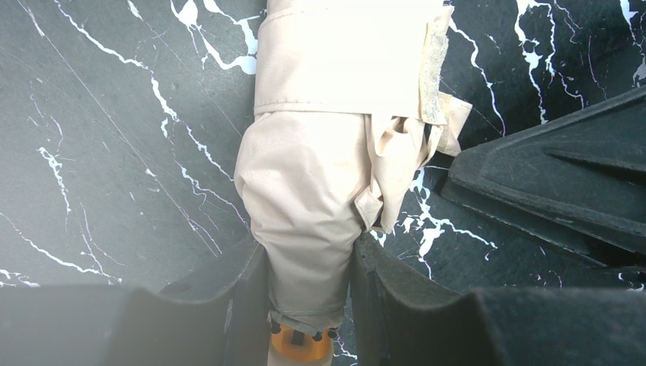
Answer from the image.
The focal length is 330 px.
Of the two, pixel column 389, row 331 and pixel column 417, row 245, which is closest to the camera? Pixel column 389, row 331 is the nearer one.
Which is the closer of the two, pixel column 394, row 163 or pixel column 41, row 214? It's pixel column 394, row 163.
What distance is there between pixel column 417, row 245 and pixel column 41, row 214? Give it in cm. Best guess: 17.4 cm.
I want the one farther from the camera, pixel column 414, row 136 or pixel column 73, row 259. It would be pixel column 73, row 259.
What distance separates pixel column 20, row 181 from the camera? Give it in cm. Somewhere near 12.7 cm.
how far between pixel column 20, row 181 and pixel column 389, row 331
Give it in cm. Looks like 14.8 cm.
